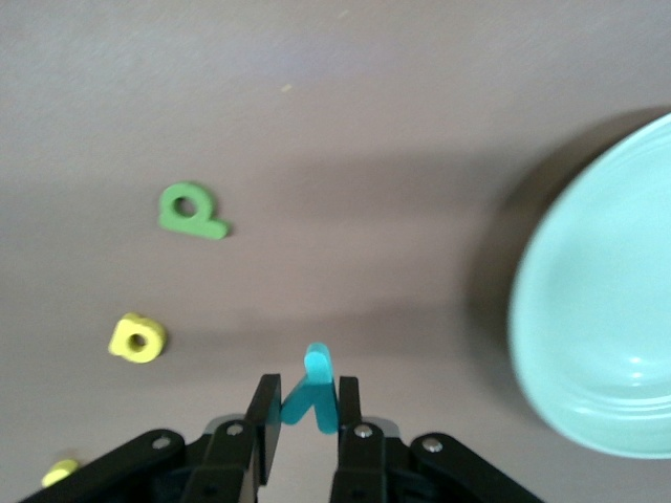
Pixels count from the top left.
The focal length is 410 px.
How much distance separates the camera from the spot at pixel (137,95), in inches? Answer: 7.3 inches
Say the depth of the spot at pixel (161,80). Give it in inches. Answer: 7.2 inches
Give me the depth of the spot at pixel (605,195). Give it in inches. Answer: 7.9 inches
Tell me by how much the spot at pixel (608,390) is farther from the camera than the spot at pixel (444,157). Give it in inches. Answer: 1.6 inches
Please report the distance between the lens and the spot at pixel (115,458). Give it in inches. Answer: 4.1 inches
